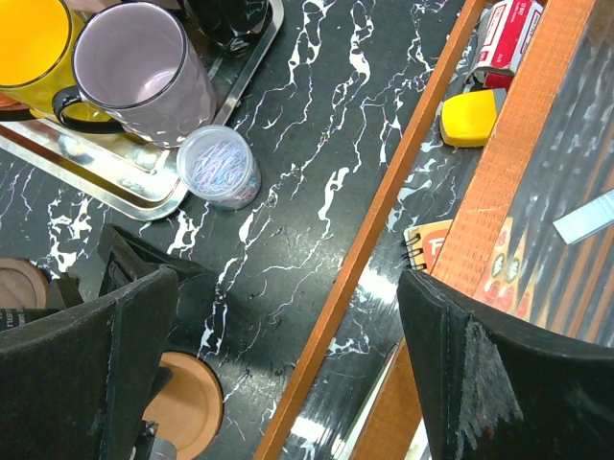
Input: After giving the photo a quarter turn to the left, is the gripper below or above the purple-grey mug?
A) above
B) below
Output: A) above
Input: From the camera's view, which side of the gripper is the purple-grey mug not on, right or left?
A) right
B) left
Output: A) right
